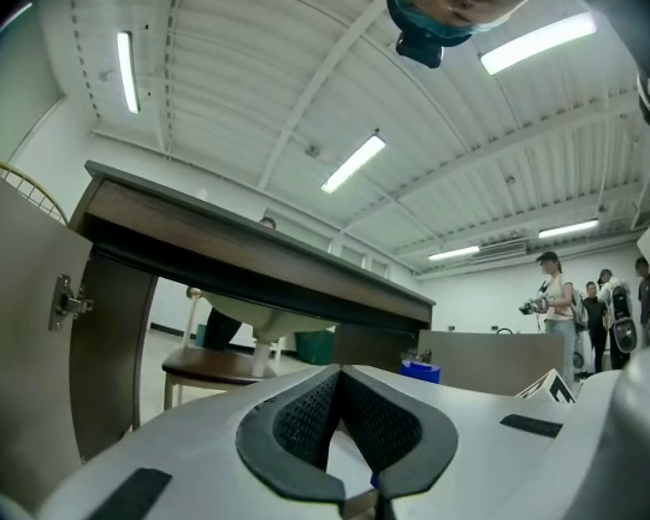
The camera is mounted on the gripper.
The spot at pixel (x=249, y=346) vs the desk at (x=247, y=254): is the first one nearer the camera? Answer yes or no.
no
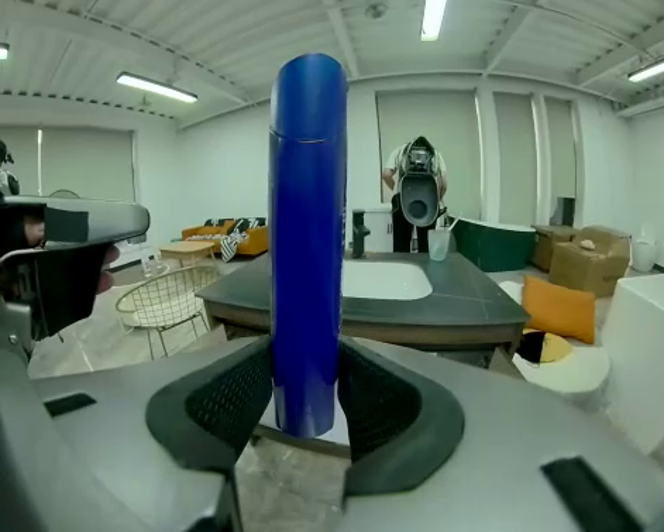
The tall blue bottle at (x=309, y=233) vs the spot at pixel (x=209, y=172): is the first one nearer the camera? Answer yes or no.
yes
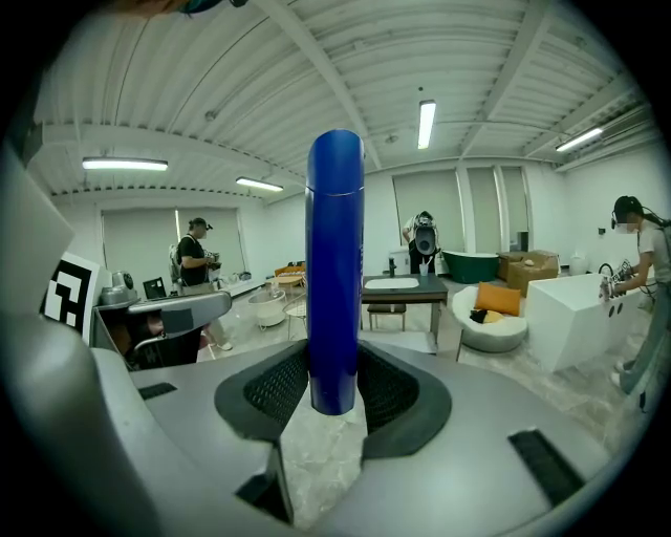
The tall blue bottle at (x=337, y=274) vs the spot at pixel (x=481, y=226): is the first one nearer the camera? Answer yes or no.
yes
